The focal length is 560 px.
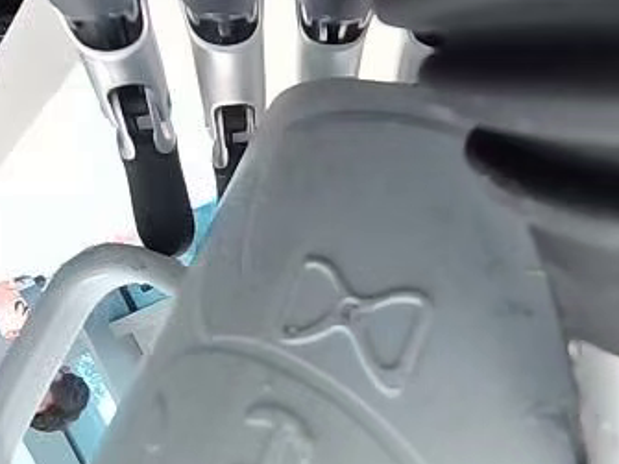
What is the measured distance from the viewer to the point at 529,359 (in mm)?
75

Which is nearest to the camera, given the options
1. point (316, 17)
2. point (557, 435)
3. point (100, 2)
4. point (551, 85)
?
point (551, 85)

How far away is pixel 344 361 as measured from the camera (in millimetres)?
77

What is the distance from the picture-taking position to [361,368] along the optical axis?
76 mm

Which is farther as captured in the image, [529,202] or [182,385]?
[182,385]

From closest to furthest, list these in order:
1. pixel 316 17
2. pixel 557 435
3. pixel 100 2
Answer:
1. pixel 557 435
2. pixel 100 2
3. pixel 316 17

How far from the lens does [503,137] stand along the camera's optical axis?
0.061m

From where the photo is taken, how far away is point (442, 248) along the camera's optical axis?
3.06 inches

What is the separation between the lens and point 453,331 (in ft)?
0.248

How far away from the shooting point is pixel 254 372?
0.262 feet

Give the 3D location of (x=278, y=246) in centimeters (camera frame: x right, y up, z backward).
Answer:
(-0.5, -0.2, -8.4)

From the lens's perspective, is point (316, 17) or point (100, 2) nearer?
point (100, 2)

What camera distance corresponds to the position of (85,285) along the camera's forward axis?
121 mm

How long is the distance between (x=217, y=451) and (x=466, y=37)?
62mm

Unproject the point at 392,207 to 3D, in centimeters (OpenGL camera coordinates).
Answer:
(1.2, 0.4, -8.0)

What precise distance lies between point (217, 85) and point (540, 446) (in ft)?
0.373

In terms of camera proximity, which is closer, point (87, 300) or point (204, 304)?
point (204, 304)

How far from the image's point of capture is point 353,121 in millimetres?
86

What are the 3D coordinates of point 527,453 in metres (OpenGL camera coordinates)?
(0.029, -0.029, -0.074)

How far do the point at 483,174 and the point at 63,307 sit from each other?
0.094 metres

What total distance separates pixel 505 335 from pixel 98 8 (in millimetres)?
91

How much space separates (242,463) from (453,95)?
55 millimetres
